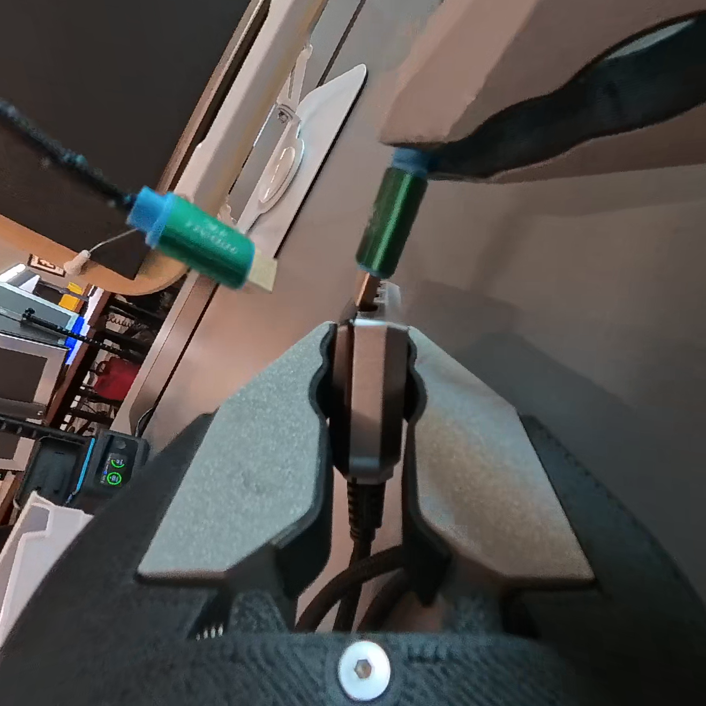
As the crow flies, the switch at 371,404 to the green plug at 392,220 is 1.8 inches.
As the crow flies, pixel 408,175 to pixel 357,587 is 5.4 inches.
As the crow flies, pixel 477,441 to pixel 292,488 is 1.5 inches.
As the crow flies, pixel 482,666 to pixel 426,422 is 1.9 inches.
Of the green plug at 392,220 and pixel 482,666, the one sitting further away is the green plug at 392,220.
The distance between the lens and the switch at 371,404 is 3.9 inches.
